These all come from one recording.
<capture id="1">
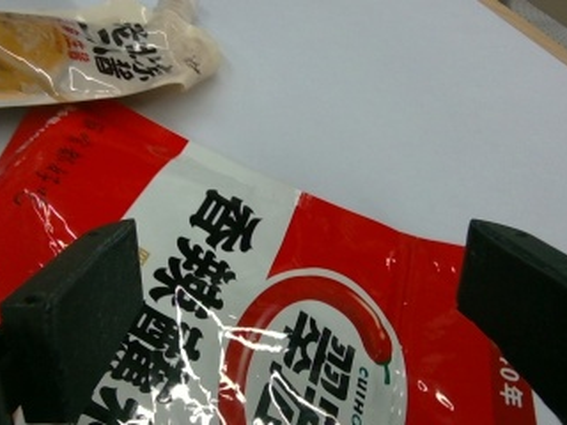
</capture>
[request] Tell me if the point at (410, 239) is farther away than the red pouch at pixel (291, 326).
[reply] Yes.
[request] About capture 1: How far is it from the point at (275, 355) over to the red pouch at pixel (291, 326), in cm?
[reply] 1.2 centimetres.
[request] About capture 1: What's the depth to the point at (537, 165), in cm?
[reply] 25.1 centimetres.
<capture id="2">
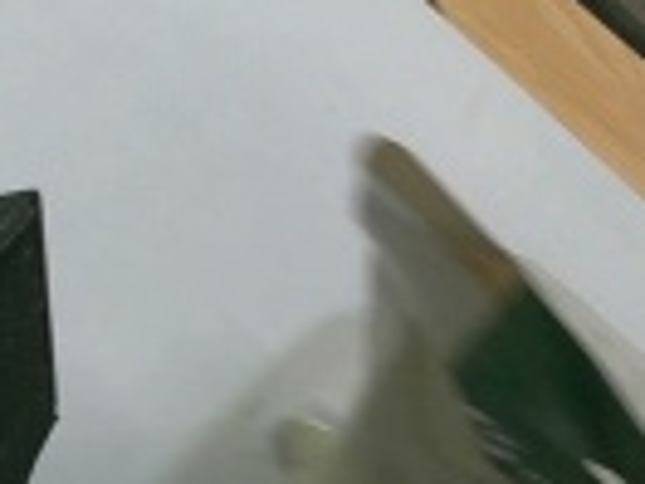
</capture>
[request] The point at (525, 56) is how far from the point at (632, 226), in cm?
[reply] 9.3 centimetres.
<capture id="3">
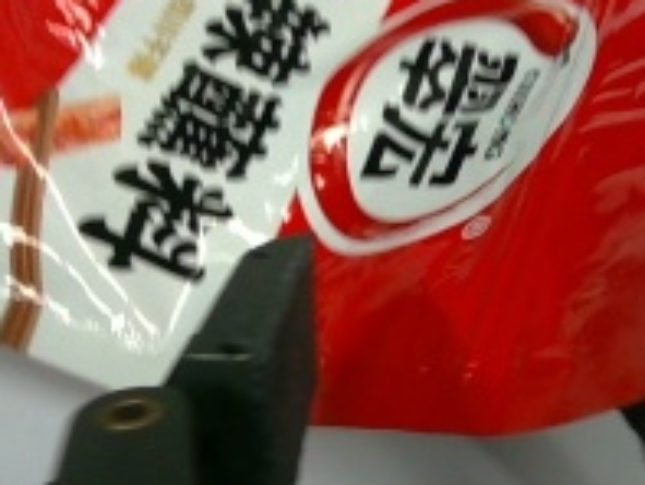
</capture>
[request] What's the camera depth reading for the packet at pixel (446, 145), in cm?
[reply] 15.4 centimetres.
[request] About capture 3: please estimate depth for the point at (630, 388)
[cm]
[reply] 7.7 centimetres.
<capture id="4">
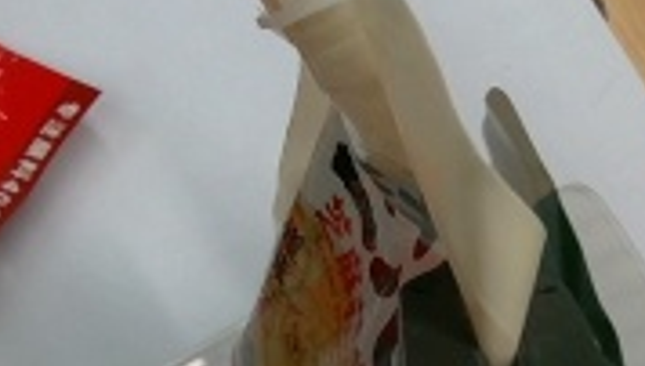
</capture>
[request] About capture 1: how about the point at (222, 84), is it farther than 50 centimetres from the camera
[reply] No.
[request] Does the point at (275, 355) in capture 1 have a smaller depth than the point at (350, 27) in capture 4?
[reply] No.
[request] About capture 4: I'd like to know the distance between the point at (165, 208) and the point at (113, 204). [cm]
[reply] 1.9 centimetres.
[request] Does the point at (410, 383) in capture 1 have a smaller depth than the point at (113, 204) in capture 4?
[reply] Yes.
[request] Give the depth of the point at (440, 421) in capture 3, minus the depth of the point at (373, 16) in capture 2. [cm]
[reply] -28.9 centimetres.
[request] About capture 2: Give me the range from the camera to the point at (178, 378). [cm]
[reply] 29.2 centimetres.
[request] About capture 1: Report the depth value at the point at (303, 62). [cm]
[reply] 24.1 centimetres.
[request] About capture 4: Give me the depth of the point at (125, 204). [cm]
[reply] 31.3 centimetres.
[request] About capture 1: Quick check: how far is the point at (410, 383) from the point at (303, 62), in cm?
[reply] 18.8 centimetres.
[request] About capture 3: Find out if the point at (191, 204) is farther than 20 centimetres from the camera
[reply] No.
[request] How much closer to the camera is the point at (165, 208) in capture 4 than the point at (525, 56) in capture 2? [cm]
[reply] 11.9 centimetres.
